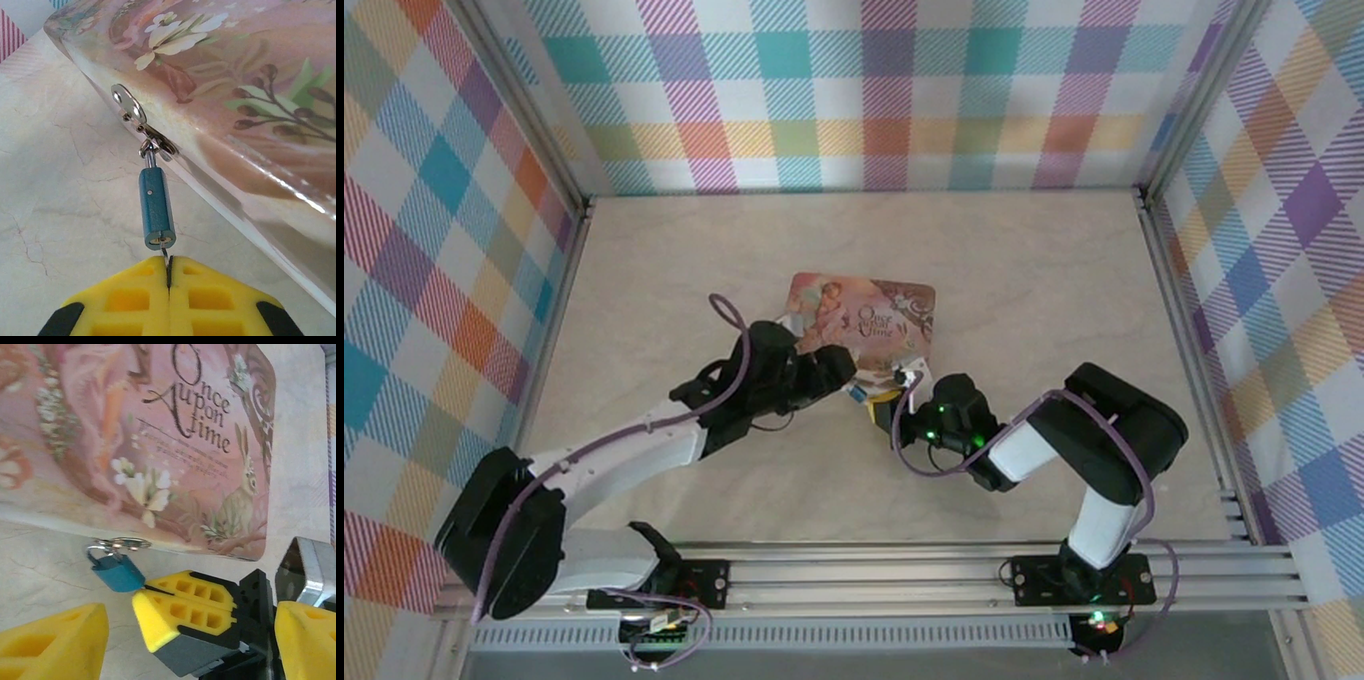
* **L/R offset from the fingertips to the pink tin at pixel (144,428) (millimeters; count left as positive):** 23
* **fingers to the pink tin at pixel (144,428) forward along the tool axis (millimeters):** 73
